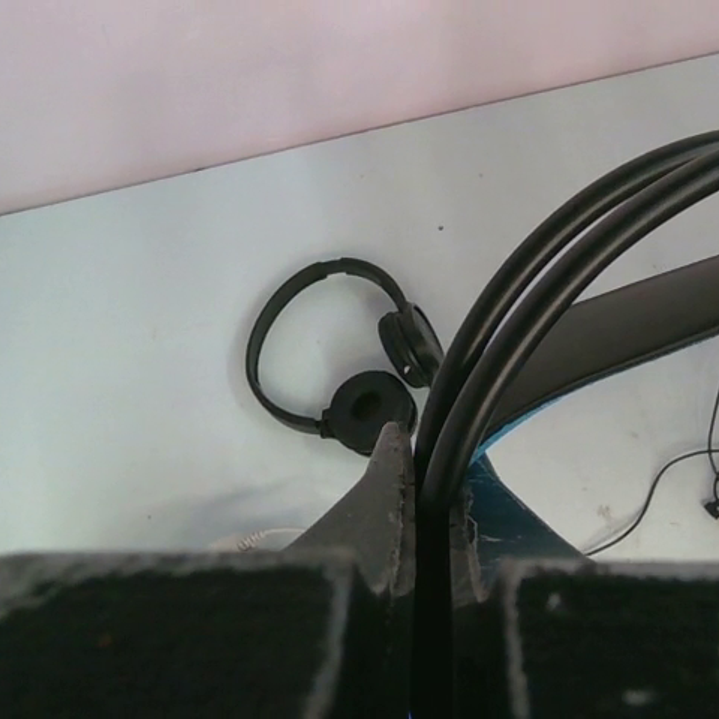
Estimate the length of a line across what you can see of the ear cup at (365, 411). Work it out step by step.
Actual size ≈ 8.0 cm
Edges: (323, 436), (405, 390)
Size in pixels = sqrt((405 - 323)^2 + (436 - 390)^2) = 94 px
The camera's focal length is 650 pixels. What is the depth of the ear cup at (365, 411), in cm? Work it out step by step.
Depth = focal length * actual size / size in pixels = 650 * 8.0 / 94 = 55.3 cm
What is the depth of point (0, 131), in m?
0.562
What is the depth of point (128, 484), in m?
0.532
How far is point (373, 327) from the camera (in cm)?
58.5
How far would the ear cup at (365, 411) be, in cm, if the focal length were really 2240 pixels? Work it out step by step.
Depth = focal length * actual size / size in pixels = 2240 * 8.0 / 94 = 190.6 cm
